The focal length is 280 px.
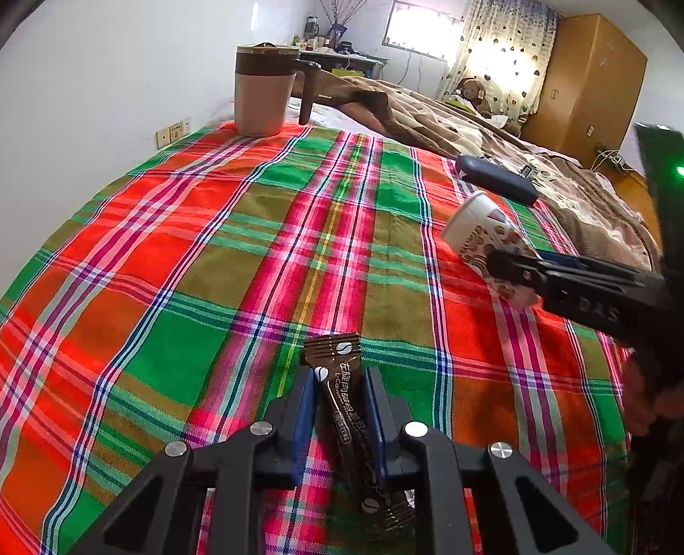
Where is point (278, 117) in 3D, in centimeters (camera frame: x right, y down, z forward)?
(-8.5, -21.9, 33.4)

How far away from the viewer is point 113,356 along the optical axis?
102 millimetres

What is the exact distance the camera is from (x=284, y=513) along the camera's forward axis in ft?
0.25

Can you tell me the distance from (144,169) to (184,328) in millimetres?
236

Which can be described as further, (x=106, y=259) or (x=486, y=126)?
(x=486, y=126)

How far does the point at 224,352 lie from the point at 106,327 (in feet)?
0.24

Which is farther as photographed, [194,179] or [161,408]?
[194,179]

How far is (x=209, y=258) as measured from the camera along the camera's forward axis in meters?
0.16

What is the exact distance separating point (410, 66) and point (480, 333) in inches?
108.15

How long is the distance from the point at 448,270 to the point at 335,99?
0.77 m

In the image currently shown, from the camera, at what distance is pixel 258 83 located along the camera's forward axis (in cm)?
28.7

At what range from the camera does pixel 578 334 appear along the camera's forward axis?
0.575 feet

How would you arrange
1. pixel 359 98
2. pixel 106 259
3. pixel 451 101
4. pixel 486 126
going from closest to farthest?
1. pixel 106 259
2. pixel 359 98
3. pixel 486 126
4. pixel 451 101

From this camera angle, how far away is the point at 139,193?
0.671 ft

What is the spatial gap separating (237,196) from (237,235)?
53 mm

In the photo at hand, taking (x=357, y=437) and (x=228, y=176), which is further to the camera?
(x=228, y=176)

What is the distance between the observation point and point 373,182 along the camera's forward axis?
0.27 m

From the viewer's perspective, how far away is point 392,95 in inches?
44.32

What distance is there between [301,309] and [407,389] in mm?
68

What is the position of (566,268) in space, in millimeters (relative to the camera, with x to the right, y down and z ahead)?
(119, -8, 116)

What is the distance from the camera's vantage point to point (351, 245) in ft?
0.64

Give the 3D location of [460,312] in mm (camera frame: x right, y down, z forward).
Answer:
(75, 21, 167)

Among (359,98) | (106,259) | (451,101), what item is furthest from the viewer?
(451,101)
